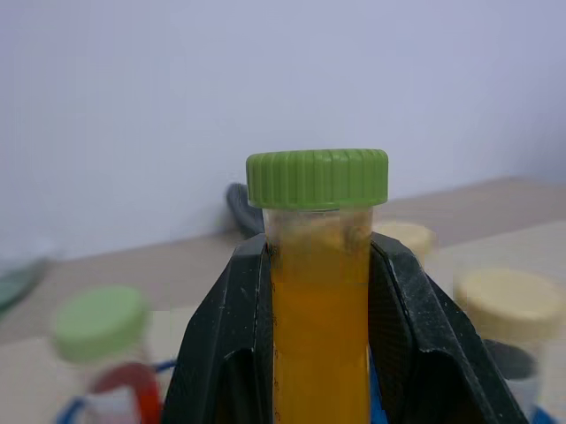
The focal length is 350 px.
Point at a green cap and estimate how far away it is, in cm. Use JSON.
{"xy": [337, 178], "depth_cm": 6.9}
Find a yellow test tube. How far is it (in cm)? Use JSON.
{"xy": [317, 196], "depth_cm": 7.0}
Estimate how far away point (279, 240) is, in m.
0.080
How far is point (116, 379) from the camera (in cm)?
14.0
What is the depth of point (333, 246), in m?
0.075
